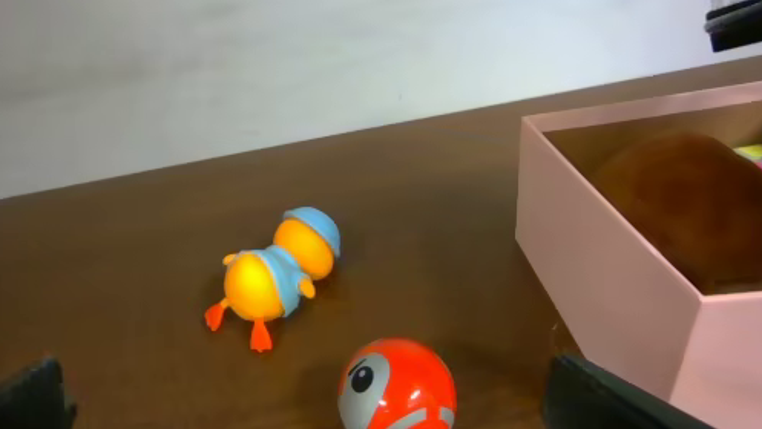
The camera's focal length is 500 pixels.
In a pixel editor, which arrow, right or left, would you hold to drag a marker placed on the ball over to the orange-and-blue duck toy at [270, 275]?
left

If a box is put right beside the orange-and-blue duck toy on its right-hand side in the picture, is it horizontally closer to the ball than the orange-and-blue duck toy is?
yes

Would it be accurate to say the orange-and-blue duck toy is farther from the camera than the ball?
yes

